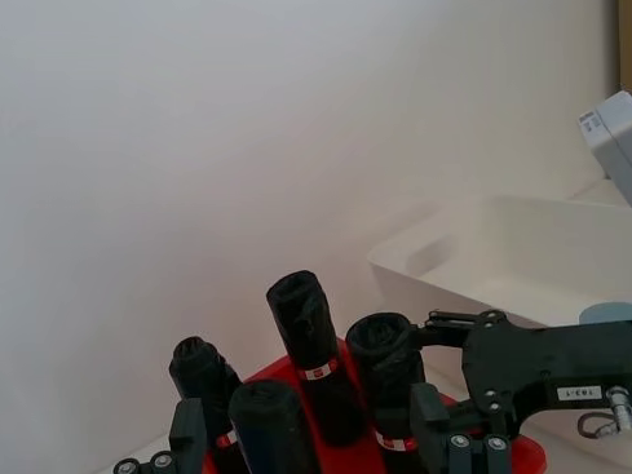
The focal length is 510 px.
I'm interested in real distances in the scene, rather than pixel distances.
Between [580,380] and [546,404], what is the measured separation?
0.079ft

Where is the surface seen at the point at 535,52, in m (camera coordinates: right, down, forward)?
(0.304, -0.256, 0.722)

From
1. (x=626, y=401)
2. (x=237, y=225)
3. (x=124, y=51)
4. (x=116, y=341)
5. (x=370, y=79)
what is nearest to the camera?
(x=626, y=401)

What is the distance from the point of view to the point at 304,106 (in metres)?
0.556

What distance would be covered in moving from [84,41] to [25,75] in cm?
5.8

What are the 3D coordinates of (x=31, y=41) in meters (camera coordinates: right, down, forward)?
(-0.239, -0.164, 0.413)

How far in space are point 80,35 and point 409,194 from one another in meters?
0.410

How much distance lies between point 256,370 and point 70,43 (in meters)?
0.384

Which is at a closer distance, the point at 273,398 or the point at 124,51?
the point at 273,398

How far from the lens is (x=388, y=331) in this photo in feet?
1.046

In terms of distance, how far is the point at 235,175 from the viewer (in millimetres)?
529

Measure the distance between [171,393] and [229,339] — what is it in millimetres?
83

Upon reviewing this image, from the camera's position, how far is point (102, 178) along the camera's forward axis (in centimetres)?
45.9

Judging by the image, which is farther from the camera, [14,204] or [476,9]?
[476,9]

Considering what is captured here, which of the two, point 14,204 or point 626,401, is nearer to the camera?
point 626,401

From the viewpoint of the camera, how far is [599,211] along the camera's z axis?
19.85 inches

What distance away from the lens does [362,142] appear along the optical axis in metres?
0.603

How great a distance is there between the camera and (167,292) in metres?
0.511

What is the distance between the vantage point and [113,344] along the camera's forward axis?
1.604 feet

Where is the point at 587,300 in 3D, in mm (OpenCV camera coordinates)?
(284, 67, 548)

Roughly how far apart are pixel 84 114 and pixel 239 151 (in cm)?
15.3

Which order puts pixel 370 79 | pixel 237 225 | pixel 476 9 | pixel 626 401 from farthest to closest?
pixel 476 9 → pixel 370 79 → pixel 237 225 → pixel 626 401

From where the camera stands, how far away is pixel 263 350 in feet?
1.913
